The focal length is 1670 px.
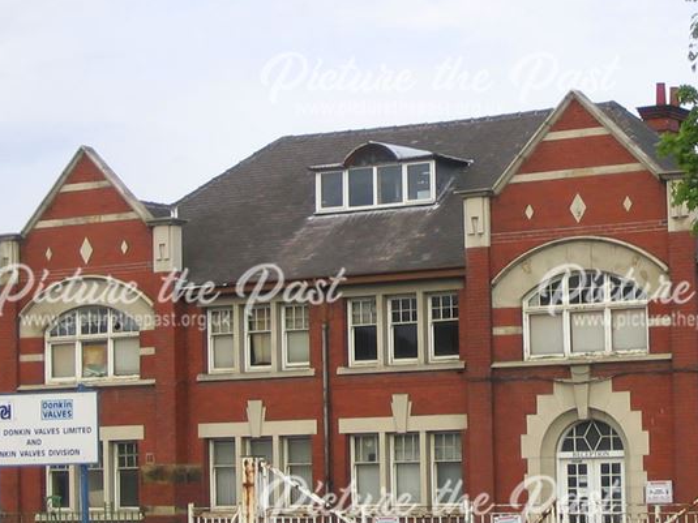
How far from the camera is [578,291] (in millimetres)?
37418

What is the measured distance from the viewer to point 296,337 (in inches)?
1625

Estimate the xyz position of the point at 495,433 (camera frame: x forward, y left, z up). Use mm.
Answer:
(38077, -3342, -3942)

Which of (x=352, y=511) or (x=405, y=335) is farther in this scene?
(x=405, y=335)

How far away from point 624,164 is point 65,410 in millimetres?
13359

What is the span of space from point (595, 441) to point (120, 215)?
44.7 ft

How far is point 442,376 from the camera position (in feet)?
129

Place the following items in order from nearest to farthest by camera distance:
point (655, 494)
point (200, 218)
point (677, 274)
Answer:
point (655, 494)
point (677, 274)
point (200, 218)

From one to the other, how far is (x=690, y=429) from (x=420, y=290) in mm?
7407

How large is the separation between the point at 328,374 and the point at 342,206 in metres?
4.75

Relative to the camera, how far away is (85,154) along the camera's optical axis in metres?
43.4

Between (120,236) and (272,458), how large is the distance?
6859 mm

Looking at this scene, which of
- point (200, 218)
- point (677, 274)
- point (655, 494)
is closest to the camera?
point (655, 494)

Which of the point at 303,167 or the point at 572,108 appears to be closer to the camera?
the point at 572,108

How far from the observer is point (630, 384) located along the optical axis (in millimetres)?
36842

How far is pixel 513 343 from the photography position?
1496 inches

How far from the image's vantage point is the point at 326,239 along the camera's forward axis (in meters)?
41.7

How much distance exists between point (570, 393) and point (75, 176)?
14512 mm

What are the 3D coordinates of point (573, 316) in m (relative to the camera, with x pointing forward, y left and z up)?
(37.51, -5.06, -1.24)

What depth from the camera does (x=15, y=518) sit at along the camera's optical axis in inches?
1251

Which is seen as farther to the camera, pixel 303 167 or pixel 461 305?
pixel 303 167

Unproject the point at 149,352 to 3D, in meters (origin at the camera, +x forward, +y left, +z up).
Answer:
(42.28, 5.00, -2.30)

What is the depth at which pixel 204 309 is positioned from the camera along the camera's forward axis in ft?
139
